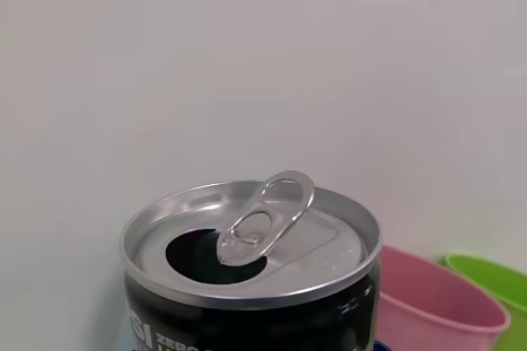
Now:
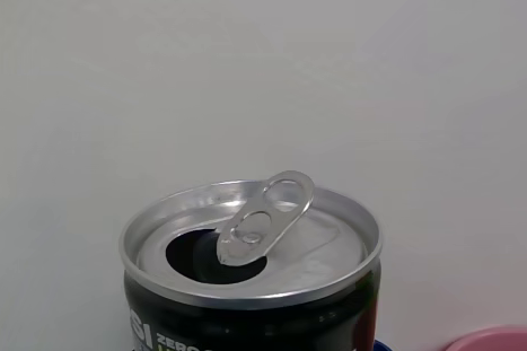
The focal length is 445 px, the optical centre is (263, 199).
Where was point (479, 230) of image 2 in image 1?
[367, 173]
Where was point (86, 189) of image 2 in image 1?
[192, 78]
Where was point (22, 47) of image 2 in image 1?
[190, 7]
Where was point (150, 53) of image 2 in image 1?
[238, 26]
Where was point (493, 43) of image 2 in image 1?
[383, 71]
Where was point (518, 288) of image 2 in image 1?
[386, 222]
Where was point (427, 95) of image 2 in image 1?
[350, 86]
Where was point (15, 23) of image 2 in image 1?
out of view
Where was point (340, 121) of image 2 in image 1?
[308, 85]
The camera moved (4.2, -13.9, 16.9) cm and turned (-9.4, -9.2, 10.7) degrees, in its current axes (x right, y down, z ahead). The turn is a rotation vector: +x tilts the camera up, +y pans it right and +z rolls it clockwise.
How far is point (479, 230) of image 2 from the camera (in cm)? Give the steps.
Same point in image 1: (367, 173)
Lens distortion: small
Corrected for the turn = (367, 173) rotated by (9.4, 9.2, -10.7) degrees = (435, 68)
Parallax in y = 68 - 230 = -162 px
Pixels from centre = 68 - 199 = -131 px
Depth = (focal length * move down - pixels from centre * move ahead) / parallax = (445 * (-13.9) - (-131) * 16.9) / (-162) = (-6185.5 - (-2213.9)) / (-162) = -3971.6 / (-162) = 24.5 cm
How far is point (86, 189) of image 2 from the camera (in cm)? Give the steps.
Same point in image 1: (192, 78)
Lens distortion: small
Corrected for the turn = (192, 78) rotated by (9.4, 9.2, -10.7) degrees = (233, 8)
Parallax in y = 8 - 189 = -181 px
Pixels from centre = 8 - 199 = -191 px
Depth = (focal length * move down - pixels from centre * move ahead) / parallax = (445 * (-13.9) - (-191) * 16.9) / (-181) = (-6185.5 - (-3227.9)) / (-181) = -2957.6 / (-181) = 16.3 cm
